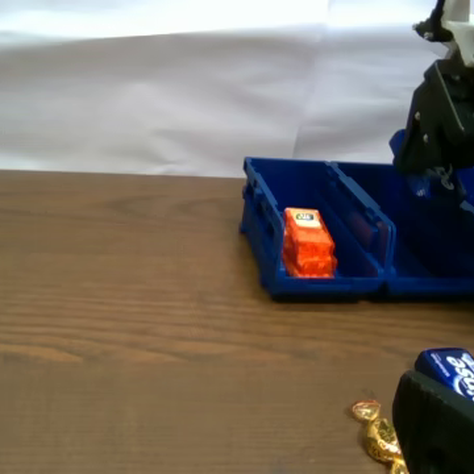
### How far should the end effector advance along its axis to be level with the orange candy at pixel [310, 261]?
Close to 290 mm.

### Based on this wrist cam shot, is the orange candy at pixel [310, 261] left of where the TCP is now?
no

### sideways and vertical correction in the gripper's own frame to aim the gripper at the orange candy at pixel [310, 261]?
It's 106 mm right and 127 mm down.

